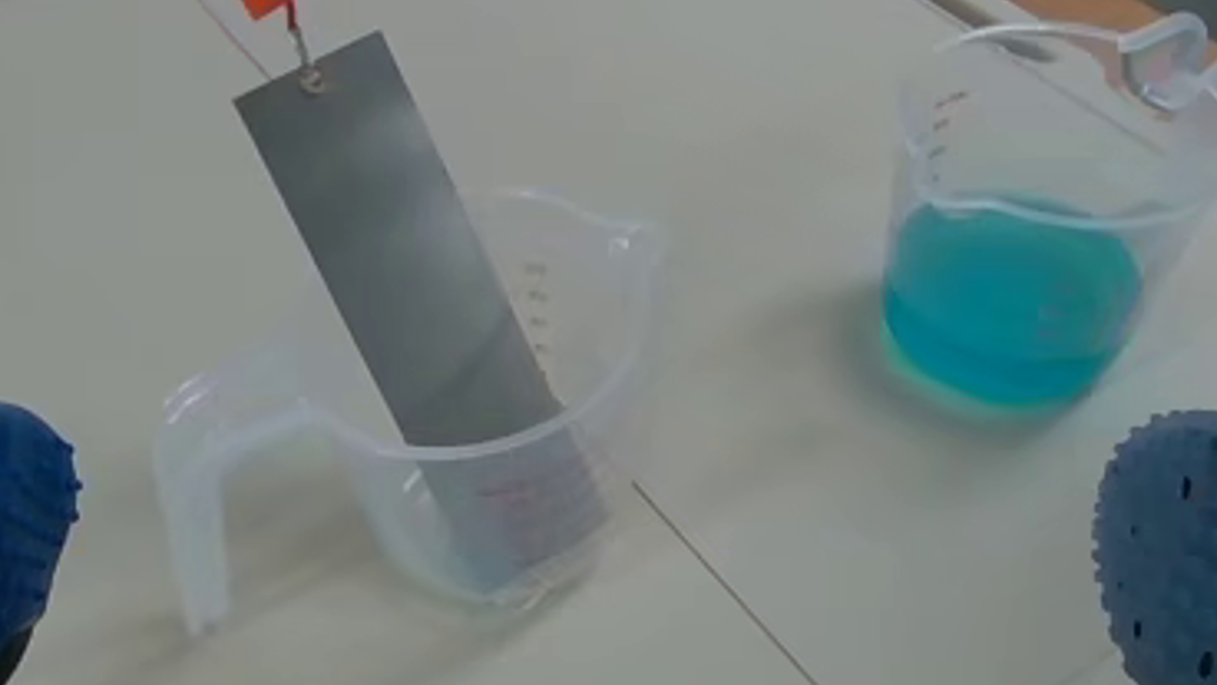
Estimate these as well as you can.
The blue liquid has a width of 2.8 inches.
